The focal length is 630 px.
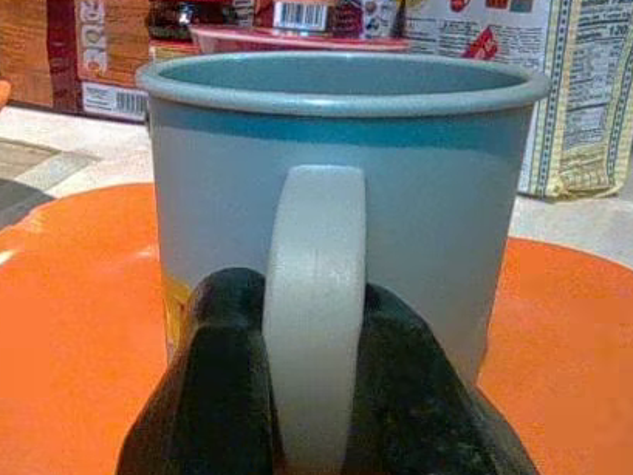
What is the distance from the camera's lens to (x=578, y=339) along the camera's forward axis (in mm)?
188

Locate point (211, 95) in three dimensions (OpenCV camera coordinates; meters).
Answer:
(-0.018, -0.024, 0.104)

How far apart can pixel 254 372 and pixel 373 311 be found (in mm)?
21

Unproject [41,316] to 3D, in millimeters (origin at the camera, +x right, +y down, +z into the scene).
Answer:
(-79, 23, 172)

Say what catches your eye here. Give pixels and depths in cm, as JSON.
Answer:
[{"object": "orange plate", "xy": [0, 412], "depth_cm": 13.1}, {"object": "mug", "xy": [342, 197], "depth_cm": 9.3}]

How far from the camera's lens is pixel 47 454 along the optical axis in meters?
0.12

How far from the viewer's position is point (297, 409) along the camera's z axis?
0.257ft

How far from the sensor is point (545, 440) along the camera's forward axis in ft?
0.48

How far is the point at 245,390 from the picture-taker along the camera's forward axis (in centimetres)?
6.6

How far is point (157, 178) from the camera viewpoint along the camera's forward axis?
0.439 feet

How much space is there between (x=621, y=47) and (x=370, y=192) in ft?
1.04

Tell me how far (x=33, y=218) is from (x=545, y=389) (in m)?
0.18

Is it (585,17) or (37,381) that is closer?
(37,381)

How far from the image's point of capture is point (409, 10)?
0.43m

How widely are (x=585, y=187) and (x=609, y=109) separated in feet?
0.15

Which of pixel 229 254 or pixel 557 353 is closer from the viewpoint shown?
pixel 229 254

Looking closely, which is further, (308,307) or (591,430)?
(591,430)

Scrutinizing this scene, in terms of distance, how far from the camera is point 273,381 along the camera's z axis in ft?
0.25
